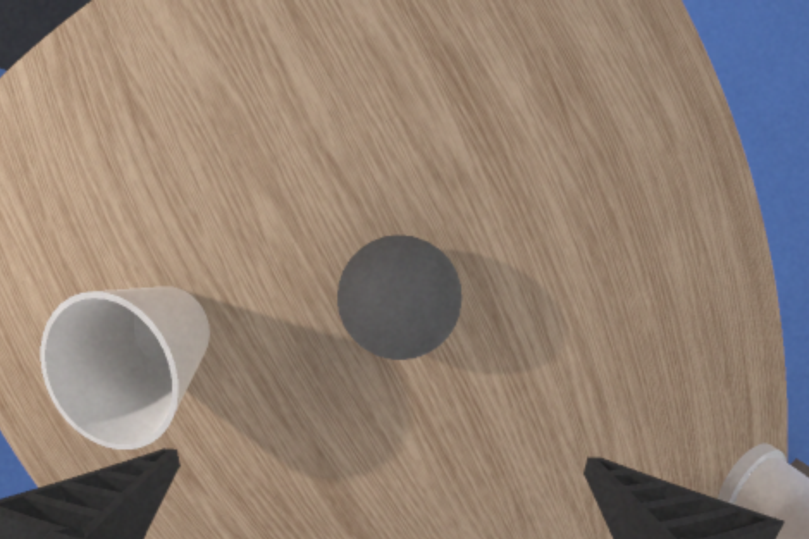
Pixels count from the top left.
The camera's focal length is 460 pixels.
Prompt: how far away is the ball from the camera in this shot
Response: ~21.2 cm.

Prompt: How far should the end effector advance along its axis to be level with the cup?
Response: ~13.7 cm.

Prompt: What is the lateral distance, with direction, from the gripper tips to the cup?
Response: Left by 16.1 cm.

Prompt: Please say if the surface at (x=438, y=340) is on the left or right of the tool.
Response: Right.

Prompt: would 8 cm of forward travel leave the gripper short of the surface at (x=565, y=396)
Response: Yep.

